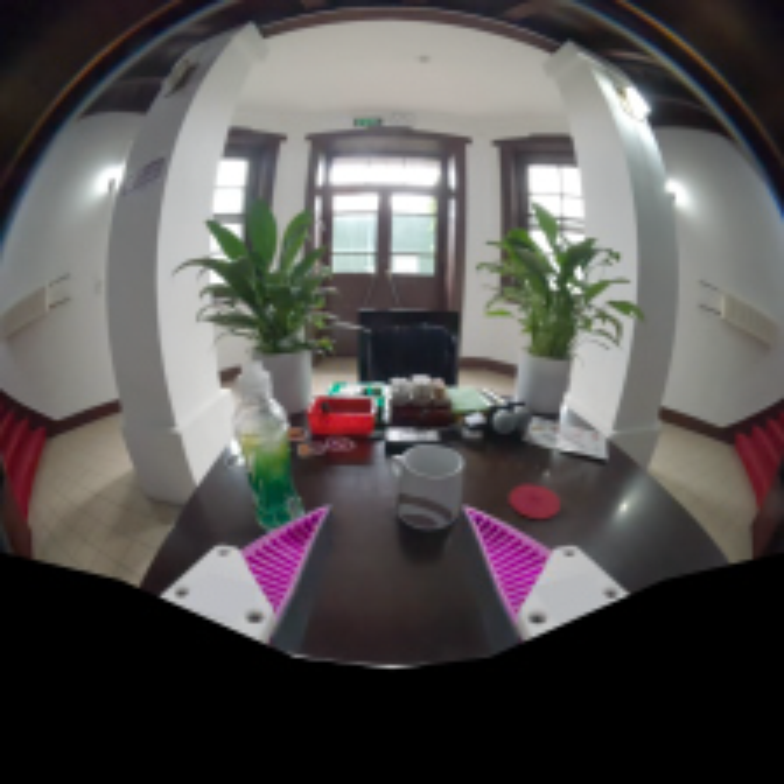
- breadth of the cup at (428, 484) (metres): 0.08
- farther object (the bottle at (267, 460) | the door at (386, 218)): door
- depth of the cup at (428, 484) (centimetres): 37
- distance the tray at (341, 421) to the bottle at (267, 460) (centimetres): 30
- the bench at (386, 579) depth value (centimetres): 31
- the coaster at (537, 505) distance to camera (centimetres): 42
